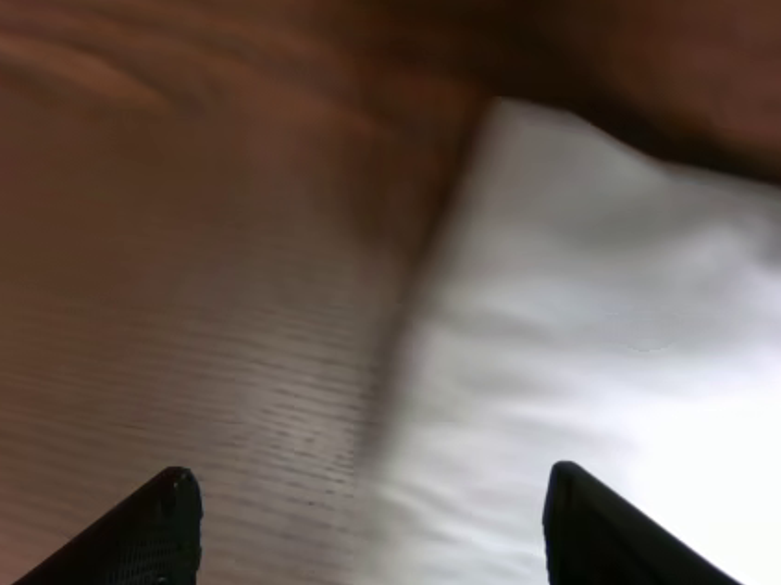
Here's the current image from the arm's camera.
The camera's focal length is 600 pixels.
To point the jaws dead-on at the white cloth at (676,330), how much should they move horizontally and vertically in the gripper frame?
100mm to the right and 24mm down

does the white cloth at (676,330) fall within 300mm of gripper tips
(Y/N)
Y

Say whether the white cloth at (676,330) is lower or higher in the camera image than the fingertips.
higher

